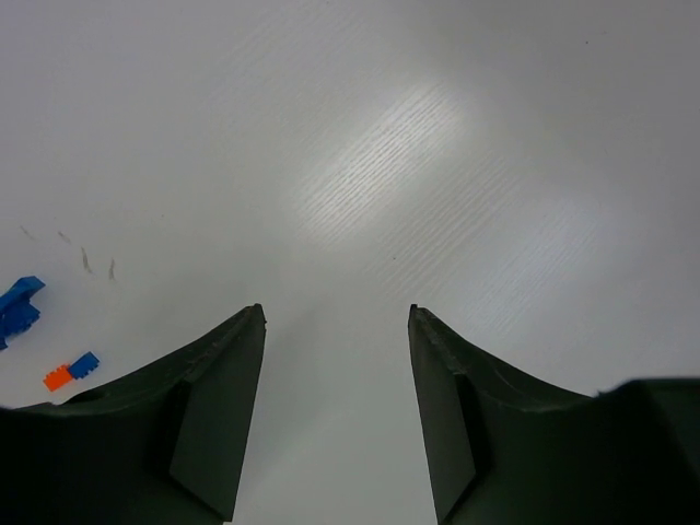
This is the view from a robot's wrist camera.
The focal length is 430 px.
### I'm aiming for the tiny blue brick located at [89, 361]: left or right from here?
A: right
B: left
B

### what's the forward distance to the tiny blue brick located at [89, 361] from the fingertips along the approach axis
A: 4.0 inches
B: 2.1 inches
B

